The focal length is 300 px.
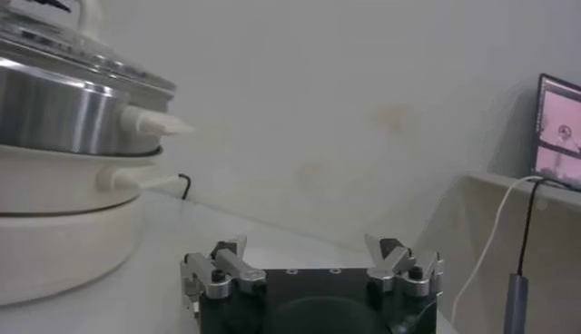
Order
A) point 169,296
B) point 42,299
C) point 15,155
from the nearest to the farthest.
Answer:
point 15,155 < point 42,299 < point 169,296

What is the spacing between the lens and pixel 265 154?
27.43 inches

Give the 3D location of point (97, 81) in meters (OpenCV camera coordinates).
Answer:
(-0.166, -0.077, 0.251)

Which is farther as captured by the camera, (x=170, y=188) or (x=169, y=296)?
(x=170, y=188)

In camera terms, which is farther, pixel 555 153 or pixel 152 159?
pixel 555 153

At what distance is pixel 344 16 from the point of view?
2.203ft

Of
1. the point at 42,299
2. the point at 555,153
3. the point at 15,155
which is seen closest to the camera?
the point at 15,155

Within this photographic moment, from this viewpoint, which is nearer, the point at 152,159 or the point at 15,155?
the point at 15,155

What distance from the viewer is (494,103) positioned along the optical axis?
0.70 m

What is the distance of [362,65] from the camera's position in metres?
0.68

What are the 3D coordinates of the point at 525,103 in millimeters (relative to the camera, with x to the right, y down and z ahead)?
(554, -166, 706)

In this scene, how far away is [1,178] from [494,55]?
34.68 inches

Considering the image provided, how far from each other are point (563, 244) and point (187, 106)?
73.3 cm

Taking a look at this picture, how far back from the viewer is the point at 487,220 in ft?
2.07

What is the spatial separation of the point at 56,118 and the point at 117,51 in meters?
0.53

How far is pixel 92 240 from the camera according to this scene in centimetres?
29.3

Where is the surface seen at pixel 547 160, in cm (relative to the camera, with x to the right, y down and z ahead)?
(54.3, -2.6, 63.0)

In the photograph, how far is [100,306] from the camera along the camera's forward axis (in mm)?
296

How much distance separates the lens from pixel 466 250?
26.81 inches

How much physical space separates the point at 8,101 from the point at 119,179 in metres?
0.10

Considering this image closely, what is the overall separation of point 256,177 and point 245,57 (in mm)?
273

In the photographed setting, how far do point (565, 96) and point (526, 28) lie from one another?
0.587ft

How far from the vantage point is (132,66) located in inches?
11.04
